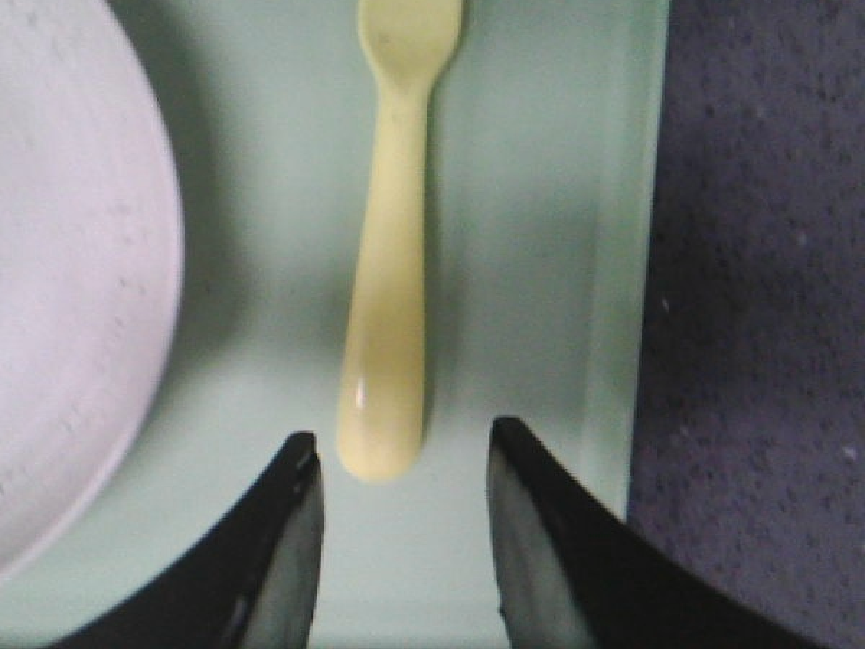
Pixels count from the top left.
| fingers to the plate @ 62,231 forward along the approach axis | 69 mm. |
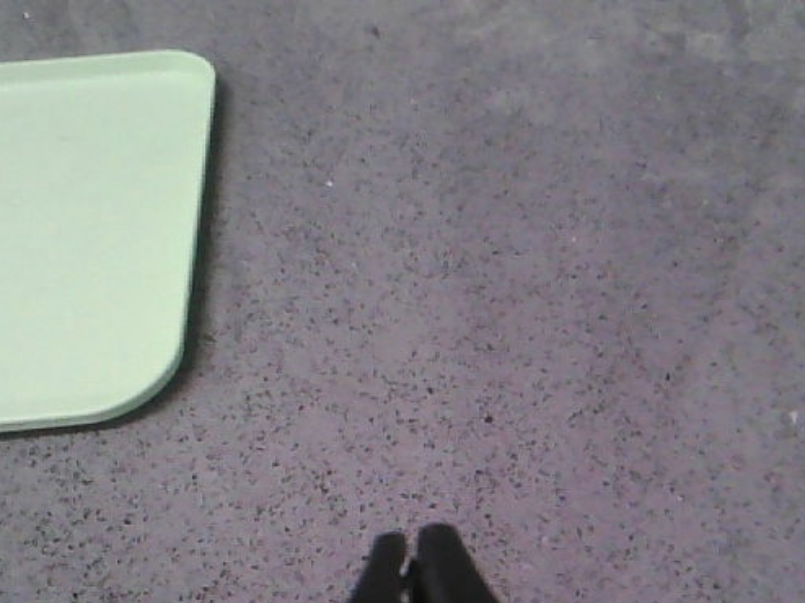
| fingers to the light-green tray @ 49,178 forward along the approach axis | 324 mm. |
